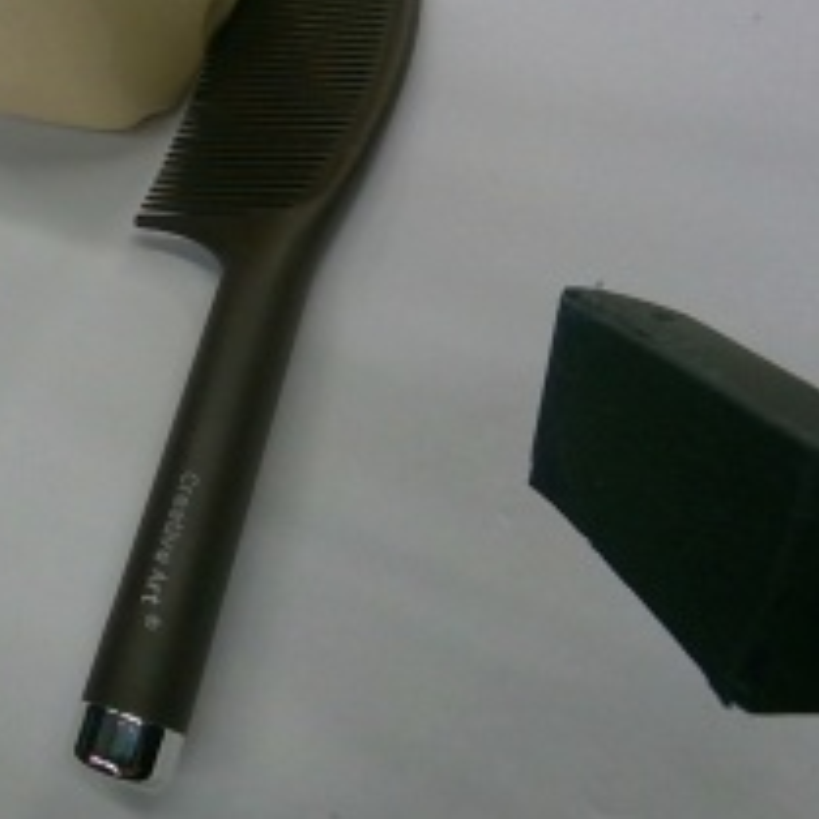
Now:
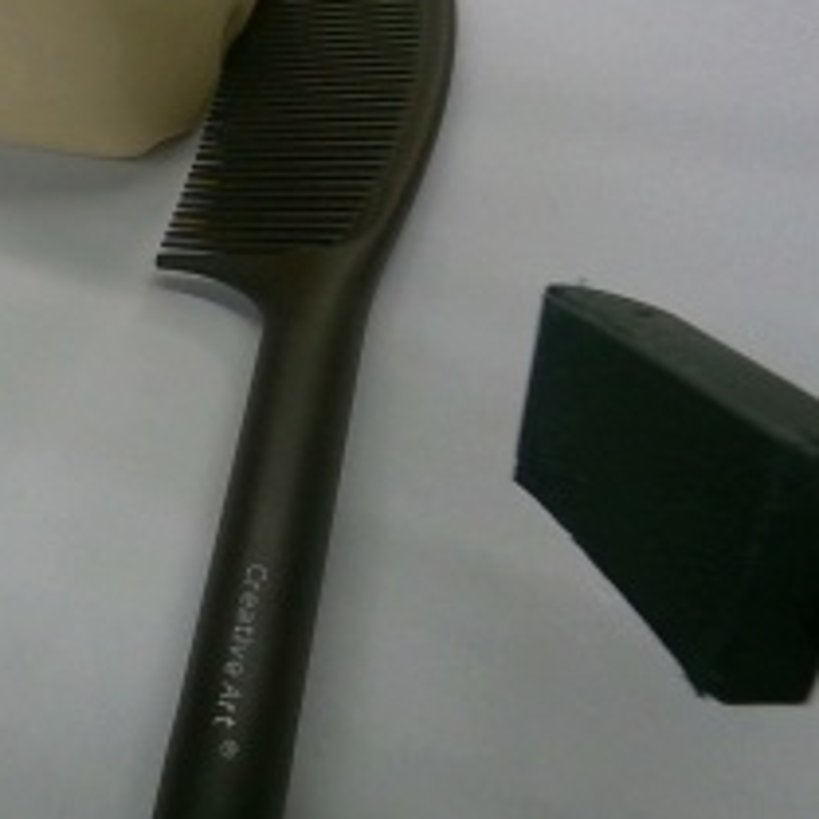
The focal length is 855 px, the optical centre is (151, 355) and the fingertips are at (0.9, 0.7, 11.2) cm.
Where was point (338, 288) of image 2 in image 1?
[289, 244]
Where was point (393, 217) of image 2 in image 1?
[345, 184]
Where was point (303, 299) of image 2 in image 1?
[256, 255]
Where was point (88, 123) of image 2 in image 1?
[80, 98]
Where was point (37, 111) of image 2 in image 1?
[36, 87]
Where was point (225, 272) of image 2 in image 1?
[193, 230]
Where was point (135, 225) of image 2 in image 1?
[120, 190]
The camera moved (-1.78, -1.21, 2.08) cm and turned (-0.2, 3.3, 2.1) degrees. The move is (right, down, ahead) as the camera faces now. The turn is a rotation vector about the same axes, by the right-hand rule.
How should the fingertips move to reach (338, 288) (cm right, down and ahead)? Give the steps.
In image 1: (289, 244)
Lens distortion: small
With the camera's turn undone = (289, 244) rotated by (0.2, -3.3, -2.1) degrees = (235, 238)
Parallax in x = 235 - 338 = -103 px
Pixels from centre = 235 - 151 = 84 px
Depth = (focal length · move right - pixels from centre · move ahead) / parallax = (855 · (-1.78) - 84 · 2.08) / (-103) = (-1521.9 - 174.72) / (-103) = -1696.62 / (-103) = 16.5 cm
Right of the camera = (x - centre x) · depth / focal length = (338 - 151) · 16.5 / 855 = 3.6 cm
Down from the camera = (y - centre y) · depth / focal length = (288 - 355) · 16.5 / 855 = -1.3 cm
Offset = (right, down, depth) - fingertips = (3.6, -1.3, 16.5) - (0.9, 0.7, 11.2) = (2.7, -2.0, 5.3) cm
If I closed now, would that point be between the fingertips? no
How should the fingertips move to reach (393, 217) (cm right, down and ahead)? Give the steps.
In image 1: (345, 184)
Lens distortion: small
With the camera's turn undone = (345, 184) rotated by (0.2, -3.3, -2.1) degrees = (288, 177)
Parallax in x = 288 - 393 = -105 px
Pixels from centre = 288 - 151 = 137 px
Depth = (focal length · move right - pixels from centre · move ahead) / parallax = (855 · (-1.78) - 137 · 2.08) / (-105) = (-1521.9 - 284.96) / (-105) = -1806.86 / (-105) = 17.2 cm
Right of the camera = (x - centre x) · depth / focal length = (393 - 151) · 17.2 / 855 = 4.9 cm
Down from the camera = (y - centre y) · depth / focal length = (217 - 355) · 17.2 / 855 = -2.8 cm
Offset = (right, down, depth) - fingertips = (4.9, -2.8, 17.2) - (0.9, 0.7, 11.2) = (4.0, -3.5, 6.0) cm
If I closed now, would that point be between the fingertips? no
